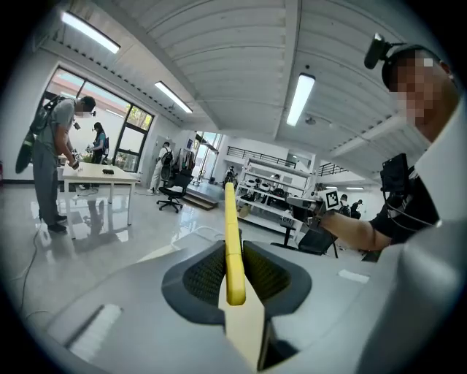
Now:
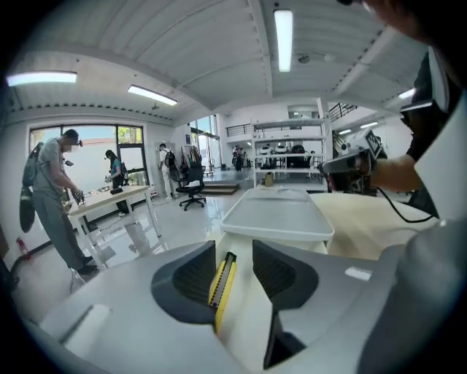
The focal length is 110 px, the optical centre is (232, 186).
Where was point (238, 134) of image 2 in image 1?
[236, 156]
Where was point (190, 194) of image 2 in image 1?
[170, 197]
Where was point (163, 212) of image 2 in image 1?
[140, 203]
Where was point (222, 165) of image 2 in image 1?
[212, 178]
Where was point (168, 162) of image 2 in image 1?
[164, 160]
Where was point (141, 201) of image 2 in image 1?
[124, 184]
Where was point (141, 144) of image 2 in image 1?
[146, 132]
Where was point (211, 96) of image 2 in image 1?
[224, 118]
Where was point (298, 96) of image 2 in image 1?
[298, 146]
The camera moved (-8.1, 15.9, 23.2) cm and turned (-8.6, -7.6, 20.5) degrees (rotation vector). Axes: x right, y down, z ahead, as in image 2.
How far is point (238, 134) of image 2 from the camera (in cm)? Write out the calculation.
In image 1: (236, 156)
Lens distortion: small
Without the rotation = (236, 156) rotated by (8.6, 7.6, -20.5) degrees = (237, 135)
Shift in x = 237 - 238 = -1 px, too small to triangulate
Depth ≈ 513.6 cm
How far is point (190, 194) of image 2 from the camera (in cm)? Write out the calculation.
In image 1: (170, 197)
Lens distortion: too large to triangulate
Depth ≈ 237.3 cm
